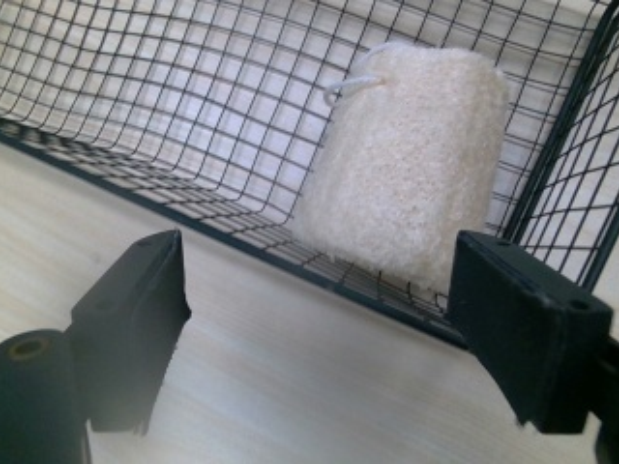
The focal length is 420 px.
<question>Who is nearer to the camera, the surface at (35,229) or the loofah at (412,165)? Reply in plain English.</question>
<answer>Of the surface at (35,229) and the loofah at (412,165), nearest the camera position is the loofah at (412,165).</answer>
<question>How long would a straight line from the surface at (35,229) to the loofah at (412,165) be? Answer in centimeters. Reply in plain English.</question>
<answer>The surface at (35,229) and the loofah at (412,165) sit about 21.7 cm from each other.</answer>
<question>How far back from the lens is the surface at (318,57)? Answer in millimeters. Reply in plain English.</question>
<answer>The distance from the camera to the surface at (318,57) is 209 mm.</answer>
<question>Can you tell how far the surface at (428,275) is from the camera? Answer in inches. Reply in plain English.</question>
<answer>The surface at (428,275) lies at roughly 5.3 in from the camera.</answer>
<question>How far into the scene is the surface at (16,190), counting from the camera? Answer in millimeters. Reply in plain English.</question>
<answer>The surface at (16,190) lies at roughly 238 mm from the camera.</answer>
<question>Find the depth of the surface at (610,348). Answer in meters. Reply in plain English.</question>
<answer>From the lens, the surface at (610,348) is about 0.069 m away.</answer>
